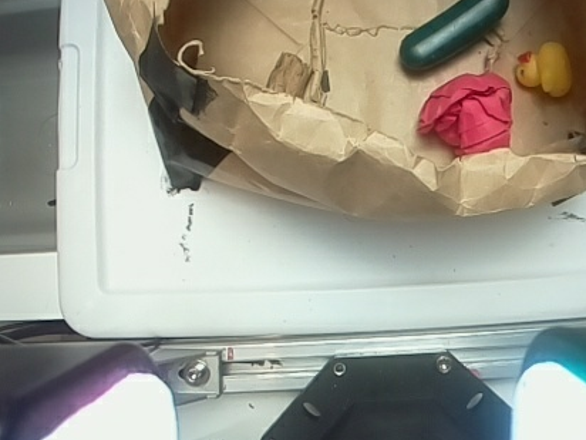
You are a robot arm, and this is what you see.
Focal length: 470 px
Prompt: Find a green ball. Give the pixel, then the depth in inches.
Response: green ball not visible

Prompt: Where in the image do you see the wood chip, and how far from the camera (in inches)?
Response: <292, 76>, 11.0 in

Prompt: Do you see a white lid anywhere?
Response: yes

